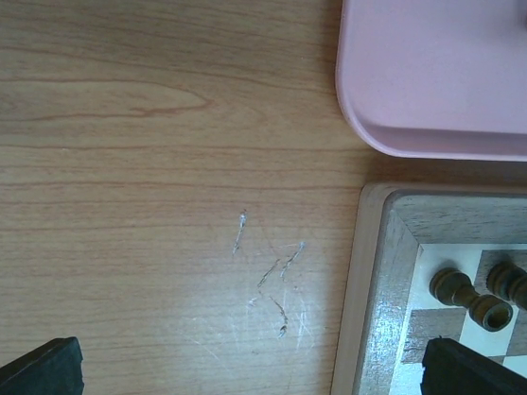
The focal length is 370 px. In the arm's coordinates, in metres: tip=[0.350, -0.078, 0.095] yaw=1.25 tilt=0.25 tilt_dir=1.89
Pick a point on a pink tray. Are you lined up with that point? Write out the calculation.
Pink tray: at (441, 77)
Spot straight below the gripper: (217, 253)
Gap right in the image ≈ 0.103 m
Gap up in the image ≈ 0.077 m
Image right, in the arm's axes = (cos(yaw), sin(yaw)) = (cos(1.25), sin(1.25)) = (0.315, 0.949)
Image up, in the arm's axes = (-sin(yaw), cos(yaw)) = (-0.949, 0.315)
Move = gap right × image right + gap up × image up = 0.103 × (0.315, 0.949) + 0.077 × (-0.949, 0.315) = (-0.041, 0.122) m
Target = tip + move = (0.350, -0.078) + (-0.041, 0.122) = (0.309, 0.044) m
Distance to move = √((-0.041)² + 0.122²) = 0.129 m
Lined up (within 0.02 m)? 0.129 ≥ 0.02, so no
